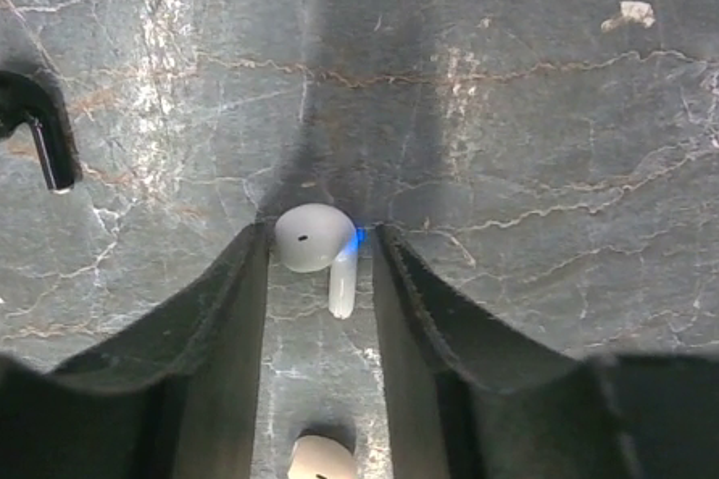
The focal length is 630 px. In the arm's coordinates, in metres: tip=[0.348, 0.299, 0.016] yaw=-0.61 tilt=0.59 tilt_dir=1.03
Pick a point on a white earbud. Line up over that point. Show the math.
White earbud: at (316, 236)
Where the gripper would land: (320, 240)
Gap right in the picture ~ 0.000 m
Gap up in the picture ~ 0.002 m
Picture right, in the arm's axes = (cos(yaw), sin(yaw)) = (cos(-0.61), sin(-0.61)) = (0.820, -0.573)
Picture up, in the arm's axes = (-sin(yaw), cos(yaw)) = (0.573, 0.820)
Move = gap right * picture right + gap up * picture up = 0.000 * (0.820, -0.573) + 0.002 * (0.573, 0.820) = (0.001, 0.002) m
Goal = tip + move = (0.348, 0.299) + (0.001, 0.002) = (0.349, 0.301) m
Distance to move = sqrt(0.001**2 + 0.002**2) = 0.002 m
Lined up to begin with (within 0.02 m)? 0.002 < 0.02, so yes
